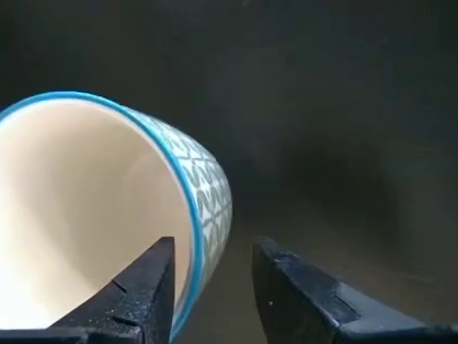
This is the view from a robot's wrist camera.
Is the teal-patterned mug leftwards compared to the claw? Yes
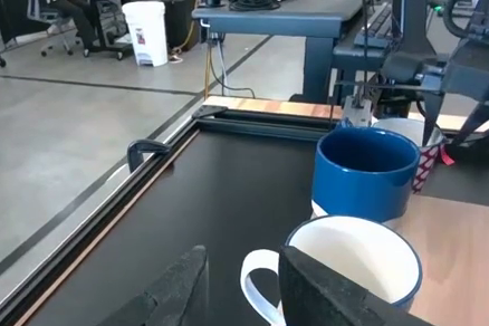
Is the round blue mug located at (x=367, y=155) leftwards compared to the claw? No
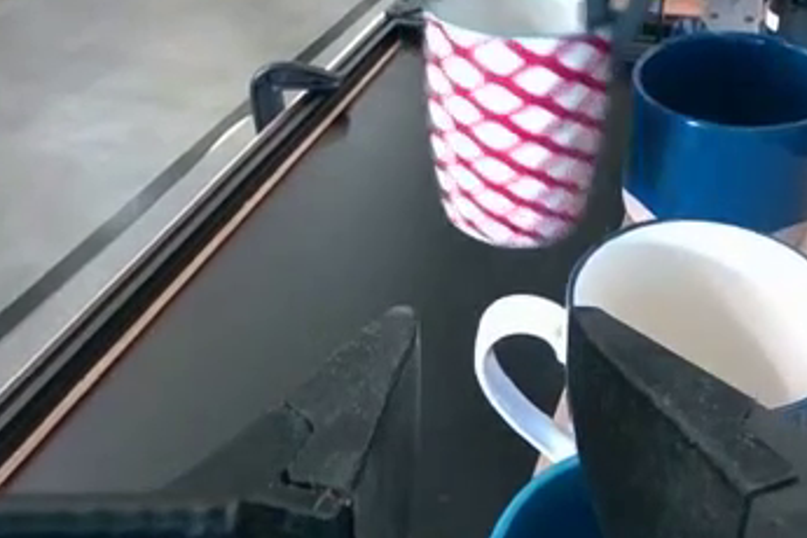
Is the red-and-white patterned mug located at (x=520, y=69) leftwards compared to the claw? No
